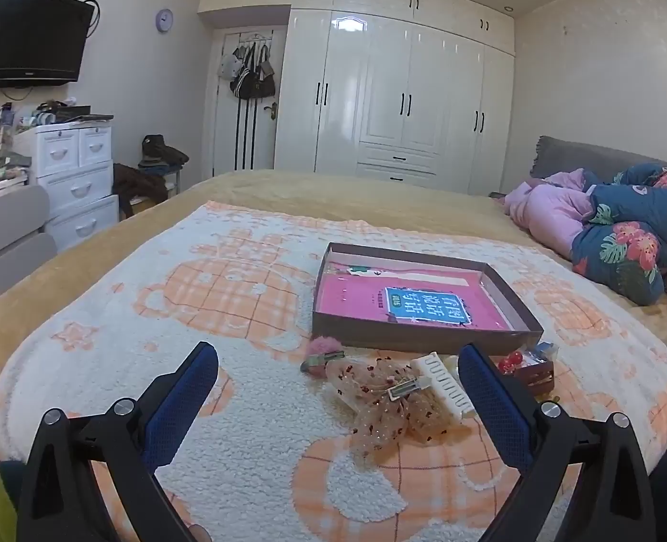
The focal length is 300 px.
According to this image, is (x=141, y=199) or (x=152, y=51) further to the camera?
(x=152, y=51)

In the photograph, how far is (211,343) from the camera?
288 millimetres

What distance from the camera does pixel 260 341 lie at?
1.017 feet

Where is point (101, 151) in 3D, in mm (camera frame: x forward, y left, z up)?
(1080, 1202, 610)

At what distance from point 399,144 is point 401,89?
0.557 m

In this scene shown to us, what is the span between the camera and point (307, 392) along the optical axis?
0.245 m

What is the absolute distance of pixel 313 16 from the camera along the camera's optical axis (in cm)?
202.0

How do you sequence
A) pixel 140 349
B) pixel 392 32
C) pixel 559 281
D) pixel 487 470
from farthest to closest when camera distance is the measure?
pixel 392 32, pixel 559 281, pixel 140 349, pixel 487 470

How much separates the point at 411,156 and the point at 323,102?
3.196 ft

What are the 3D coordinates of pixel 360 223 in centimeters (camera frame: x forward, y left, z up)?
(73.2, -6.8, 11.8)

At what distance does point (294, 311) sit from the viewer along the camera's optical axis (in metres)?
0.372

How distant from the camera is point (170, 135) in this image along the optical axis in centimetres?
225.2

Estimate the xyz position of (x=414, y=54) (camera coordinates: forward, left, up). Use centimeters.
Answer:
(218.8, -77.0, 206.2)

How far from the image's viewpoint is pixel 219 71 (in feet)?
8.662

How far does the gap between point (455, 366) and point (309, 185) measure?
45.48 inches

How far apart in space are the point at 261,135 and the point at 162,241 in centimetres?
290.9

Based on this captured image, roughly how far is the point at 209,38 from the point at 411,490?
383.7 cm

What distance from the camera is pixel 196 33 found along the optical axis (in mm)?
2049

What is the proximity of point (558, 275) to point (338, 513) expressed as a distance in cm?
73.3

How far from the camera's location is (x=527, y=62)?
190.4 centimetres

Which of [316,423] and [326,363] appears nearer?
[316,423]

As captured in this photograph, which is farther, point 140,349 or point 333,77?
point 333,77

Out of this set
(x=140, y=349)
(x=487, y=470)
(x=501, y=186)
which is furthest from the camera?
(x=501, y=186)
